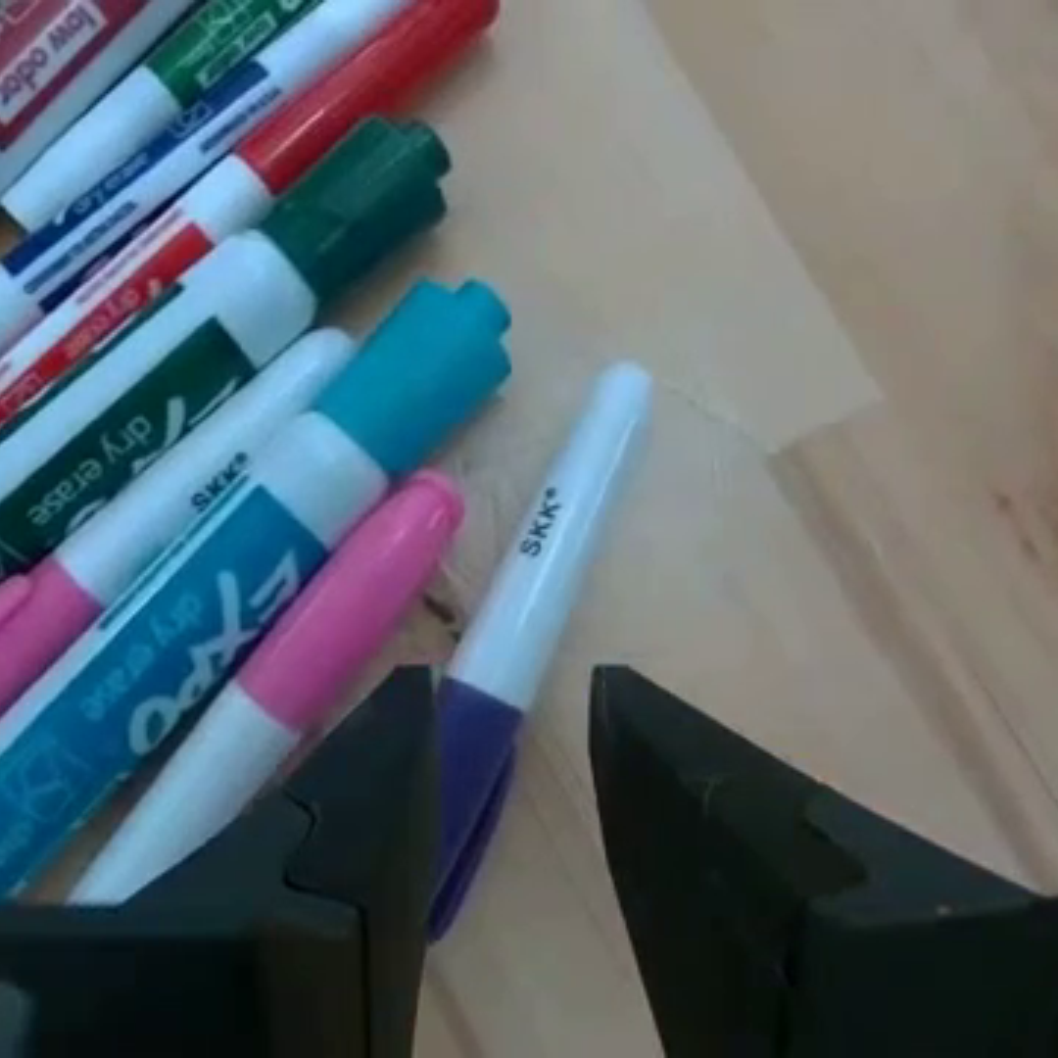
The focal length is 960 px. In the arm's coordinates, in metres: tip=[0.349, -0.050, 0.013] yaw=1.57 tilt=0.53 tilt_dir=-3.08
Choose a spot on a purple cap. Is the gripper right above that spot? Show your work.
Purple cap: pixel (477, 771)
Spot straight below the gripper: (506, 694)
Offset right in the picture ≈ -0.004 m
Offset up in the picture ≈ -0.010 m
Picture right, in the arm's axes = (cos(yaw), sin(yaw)) = (cos(1.57), sin(1.57)) = (0.001, 1.000)
Picture up, in the arm's axes = (-sin(yaw), cos(yaw)) = (-1.000, 0.001)
Move = offset right · picture right + offset up · picture up = -0.004 · (0.001, 1.000) + (-0.010) · (-1.000, 0.001) = (0.010, -0.004) m
Target = tip + move = (0.349, -0.050) + (0.010, -0.004) = (0.359, -0.054) m
Length of the move = √(0.010² + (-0.004)²) = 0.011 m
Lined up (within 0.02 m)? 0.011 < 0.02, so yes
